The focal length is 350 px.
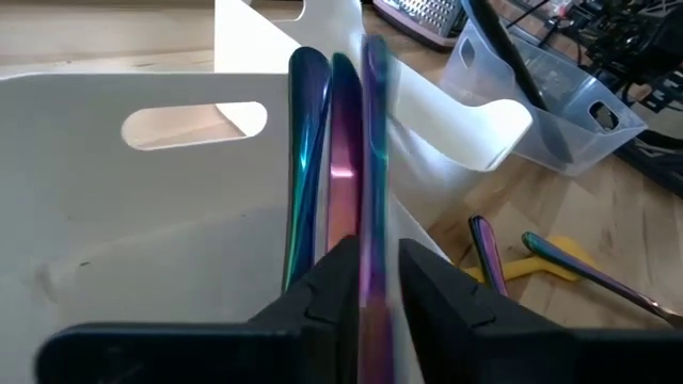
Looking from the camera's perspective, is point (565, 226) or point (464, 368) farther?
point (565, 226)

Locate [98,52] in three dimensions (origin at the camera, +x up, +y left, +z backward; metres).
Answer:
(0.093, 0.160, -0.223)

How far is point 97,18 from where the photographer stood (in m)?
0.244

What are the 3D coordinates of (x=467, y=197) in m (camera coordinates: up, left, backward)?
(-0.002, -0.095, -0.265)

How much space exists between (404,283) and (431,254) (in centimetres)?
1.1

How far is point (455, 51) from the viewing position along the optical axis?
391mm

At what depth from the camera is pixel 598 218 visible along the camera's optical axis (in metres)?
0.318

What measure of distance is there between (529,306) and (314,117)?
0.186 metres

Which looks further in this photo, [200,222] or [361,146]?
[200,222]

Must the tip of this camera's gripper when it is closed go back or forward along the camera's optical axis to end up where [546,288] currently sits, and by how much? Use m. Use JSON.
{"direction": "forward", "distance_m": 0.118}

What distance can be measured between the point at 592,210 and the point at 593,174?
0.086 metres

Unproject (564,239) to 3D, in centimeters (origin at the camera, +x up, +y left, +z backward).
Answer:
(-3.4, -17.1, -26.6)

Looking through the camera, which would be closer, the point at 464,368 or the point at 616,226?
the point at 464,368

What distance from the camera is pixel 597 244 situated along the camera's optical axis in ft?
0.938

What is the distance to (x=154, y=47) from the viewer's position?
0.812 ft

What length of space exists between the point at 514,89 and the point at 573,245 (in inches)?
7.21

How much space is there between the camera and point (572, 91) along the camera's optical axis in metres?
0.437

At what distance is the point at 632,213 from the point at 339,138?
0.387 m

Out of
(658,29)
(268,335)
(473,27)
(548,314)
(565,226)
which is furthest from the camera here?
(658,29)

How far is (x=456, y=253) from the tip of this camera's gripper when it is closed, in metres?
0.129

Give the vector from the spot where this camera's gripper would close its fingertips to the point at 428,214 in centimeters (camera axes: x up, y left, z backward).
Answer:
(0.7, -4.3, -10.8)

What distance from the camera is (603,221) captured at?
0.317 meters

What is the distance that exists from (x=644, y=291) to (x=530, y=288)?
0.123m

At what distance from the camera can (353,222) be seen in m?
0.101

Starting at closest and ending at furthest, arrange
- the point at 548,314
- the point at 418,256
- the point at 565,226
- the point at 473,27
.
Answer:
the point at 418,256, the point at 548,314, the point at 565,226, the point at 473,27

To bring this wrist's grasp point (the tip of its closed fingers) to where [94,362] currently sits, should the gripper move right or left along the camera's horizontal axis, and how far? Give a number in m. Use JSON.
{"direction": "left", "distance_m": 0.036}

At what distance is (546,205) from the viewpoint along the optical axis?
299 mm
